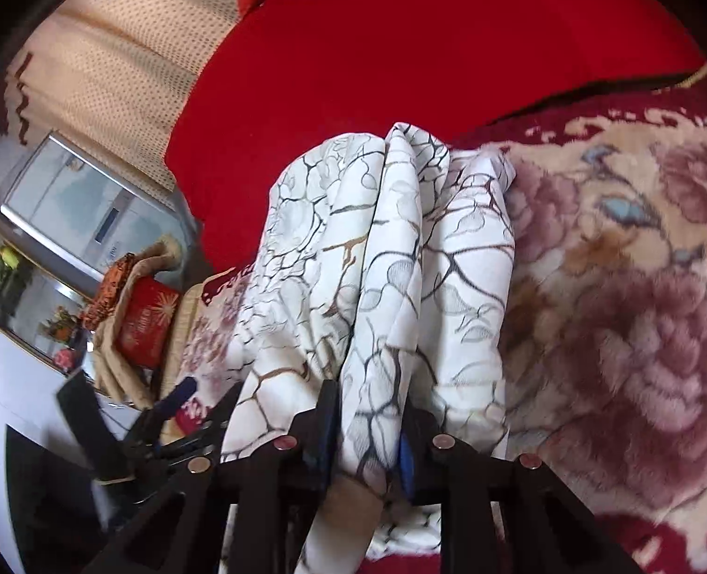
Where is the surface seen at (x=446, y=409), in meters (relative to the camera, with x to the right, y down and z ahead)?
(0.035, 0.046, 0.098)

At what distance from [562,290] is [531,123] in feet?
0.709

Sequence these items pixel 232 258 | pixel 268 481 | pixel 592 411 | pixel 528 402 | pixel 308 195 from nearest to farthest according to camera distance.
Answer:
pixel 268 481, pixel 592 411, pixel 528 402, pixel 308 195, pixel 232 258

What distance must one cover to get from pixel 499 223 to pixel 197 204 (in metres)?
0.903

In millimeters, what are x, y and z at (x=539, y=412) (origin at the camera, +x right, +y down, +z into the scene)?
(99, 65, 120)

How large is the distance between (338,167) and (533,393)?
0.184 metres

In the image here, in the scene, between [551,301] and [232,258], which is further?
[232,258]

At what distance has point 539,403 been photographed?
122mm

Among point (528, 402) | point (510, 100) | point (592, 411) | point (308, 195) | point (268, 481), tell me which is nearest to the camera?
point (268, 481)

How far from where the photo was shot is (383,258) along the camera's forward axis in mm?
118

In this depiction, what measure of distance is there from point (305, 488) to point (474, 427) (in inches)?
2.57

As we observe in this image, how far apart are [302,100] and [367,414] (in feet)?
1.750

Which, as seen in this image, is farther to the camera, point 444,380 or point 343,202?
point 343,202

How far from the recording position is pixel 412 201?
0.430 ft

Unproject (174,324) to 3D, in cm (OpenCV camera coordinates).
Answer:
(-59.8, 11.4, 82.7)

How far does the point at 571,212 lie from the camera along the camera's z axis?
16.1cm

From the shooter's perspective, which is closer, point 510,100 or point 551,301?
point 551,301

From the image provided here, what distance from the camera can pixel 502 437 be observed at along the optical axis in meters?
0.090

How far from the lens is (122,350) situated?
685mm

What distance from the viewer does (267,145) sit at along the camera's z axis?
0.535 m

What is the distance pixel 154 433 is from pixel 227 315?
15.74 inches

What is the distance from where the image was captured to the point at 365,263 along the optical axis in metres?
0.127

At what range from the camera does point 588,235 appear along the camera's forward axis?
0.144 meters
